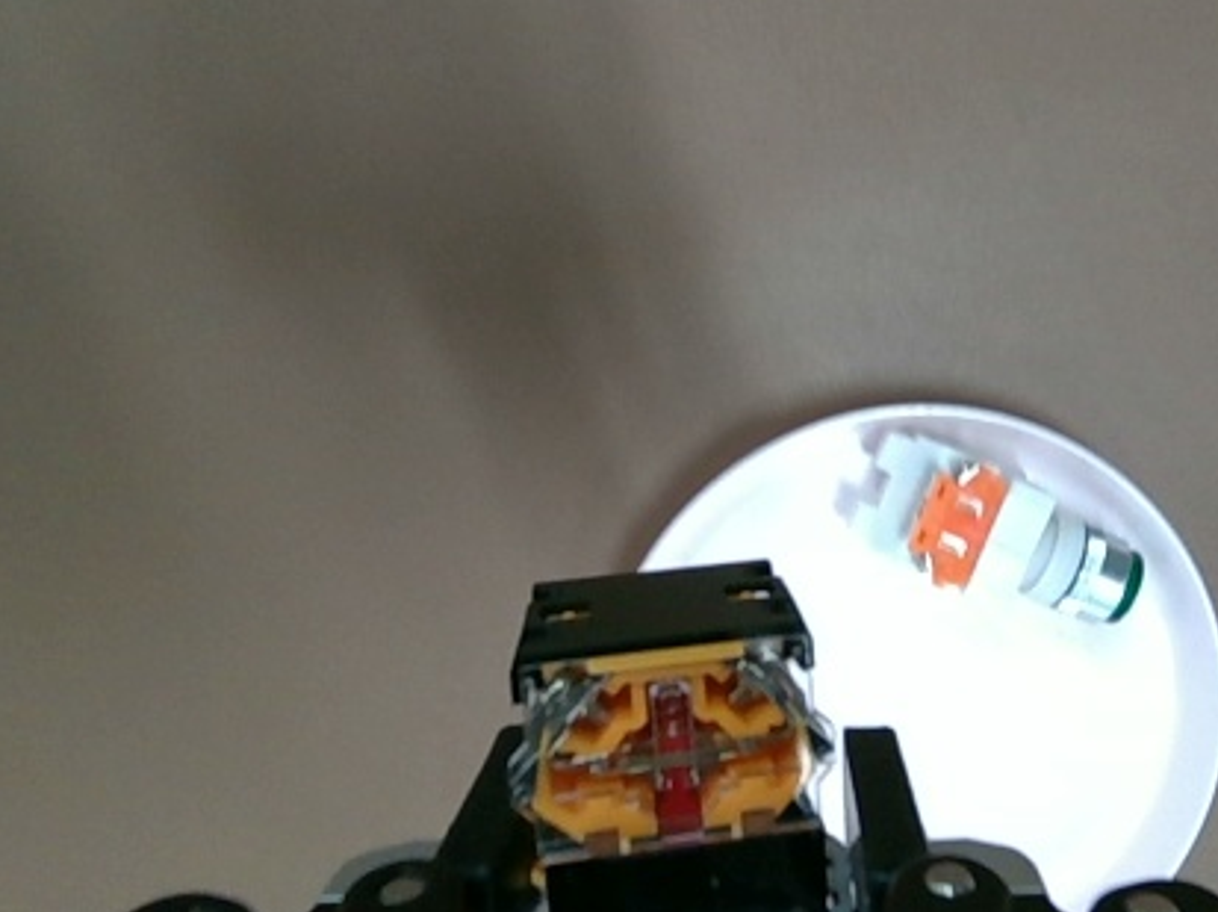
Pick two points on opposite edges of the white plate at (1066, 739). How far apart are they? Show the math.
Real size ≈ 17.0 cm
Edge pixels: (791, 433), (1202, 819)
Size in the image = sqrt((1202 - 791)^2 + (819 - 433)^2) = 564 px
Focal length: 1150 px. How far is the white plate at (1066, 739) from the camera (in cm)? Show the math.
Depth = focal length * real size / size in the image = 1150 * 17.0 / 564 = 34.7 cm
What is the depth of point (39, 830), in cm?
33.8
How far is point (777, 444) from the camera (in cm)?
32.3
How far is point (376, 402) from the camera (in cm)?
33.2
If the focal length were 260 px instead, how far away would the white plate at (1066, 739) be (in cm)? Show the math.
Depth = focal length * real size / size in the image = 260 * 17.0 / 564 = 7.8 cm
